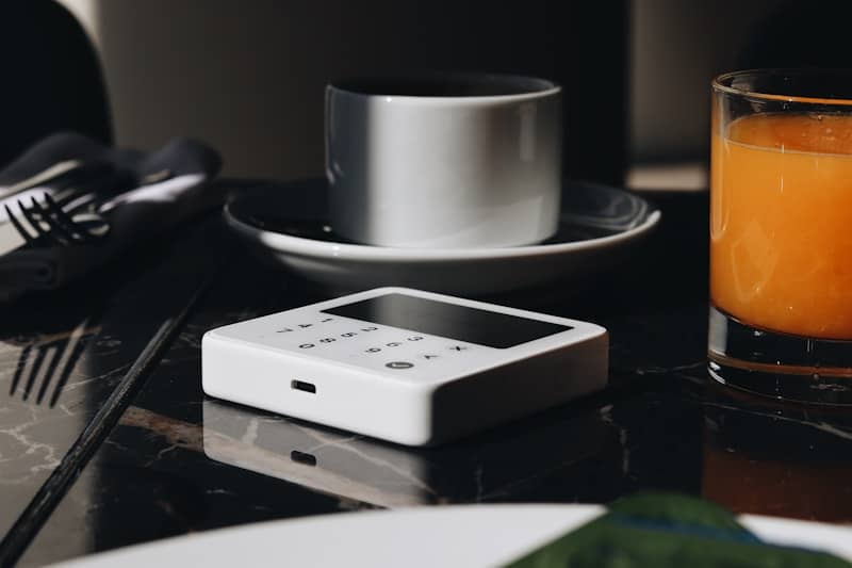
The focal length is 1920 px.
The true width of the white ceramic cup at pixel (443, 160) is 7.9 centimeters.
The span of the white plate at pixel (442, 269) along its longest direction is 13.6 centimeters.
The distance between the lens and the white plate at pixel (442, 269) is 62.7 centimeters.
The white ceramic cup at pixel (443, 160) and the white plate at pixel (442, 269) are 3.9 centimeters apart.
